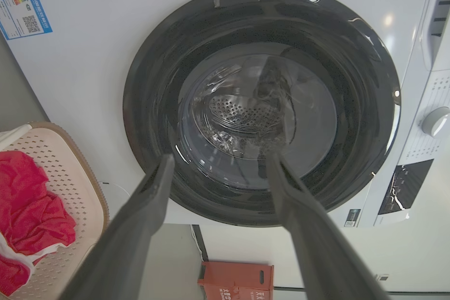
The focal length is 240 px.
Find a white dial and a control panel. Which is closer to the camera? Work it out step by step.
White dial: at (439, 122), depth ≈ 39.7 cm
Control panel: at (406, 185), depth ≈ 49.0 cm
Compare the depths: 39.7 < 49.0
Closer to the camera: white dial
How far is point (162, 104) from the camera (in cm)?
43.8
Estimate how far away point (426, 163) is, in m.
0.461
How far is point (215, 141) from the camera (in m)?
0.516
